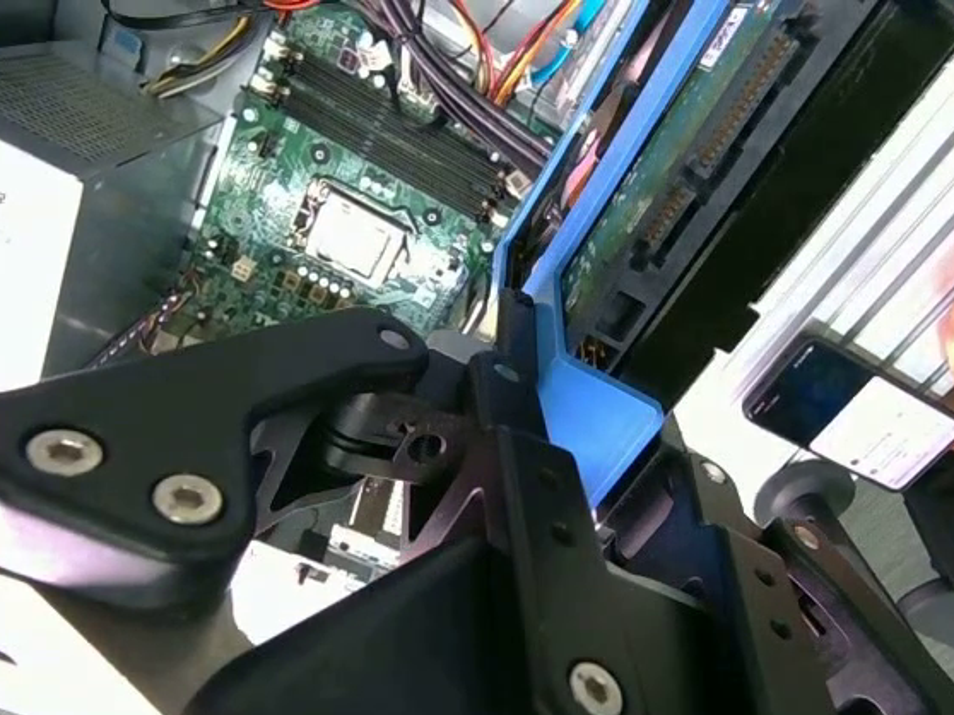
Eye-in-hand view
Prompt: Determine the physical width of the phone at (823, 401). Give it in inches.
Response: Around 3.0 inches

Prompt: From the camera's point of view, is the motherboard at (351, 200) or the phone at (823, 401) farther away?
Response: The phone

